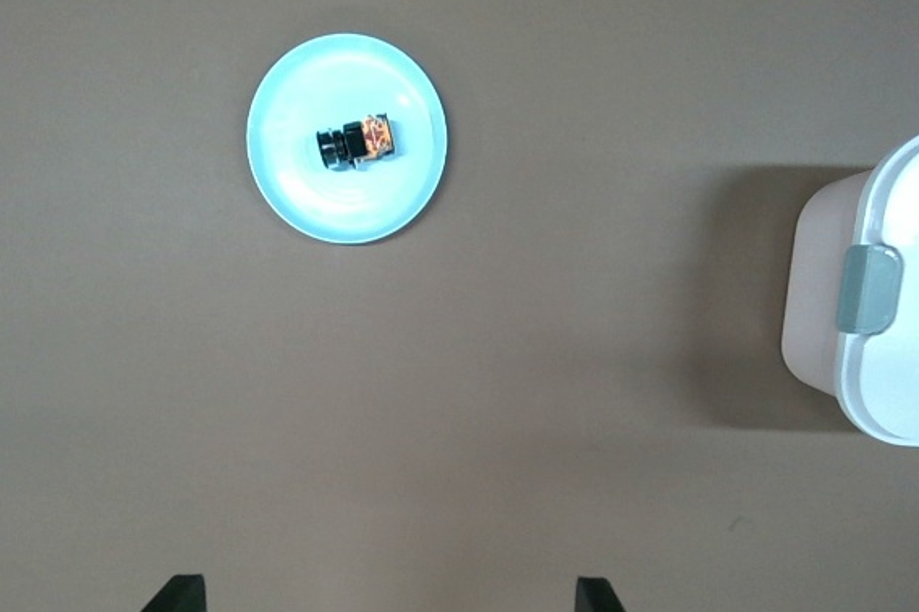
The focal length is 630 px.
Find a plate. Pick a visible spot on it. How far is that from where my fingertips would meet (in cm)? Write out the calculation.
Where the fingertips would meet: pixel (391, 611), depth ≈ 16.4 cm
Plate: pixel (345, 76), depth ≈ 57.6 cm
Ahead = object depth - fingertip depth = 57.6 - 16.4 = 41.2 cm
Right of the fingertips ≈ -6.8 cm
Down from the fingertips ≈ -33.7 cm
Distance = √(ahead² + right² + down²) = √(41.2² + (-6.8)² + (-33.7)²) = 53.7 cm
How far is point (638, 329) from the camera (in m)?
0.62
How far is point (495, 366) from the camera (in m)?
0.63
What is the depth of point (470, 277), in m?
0.61
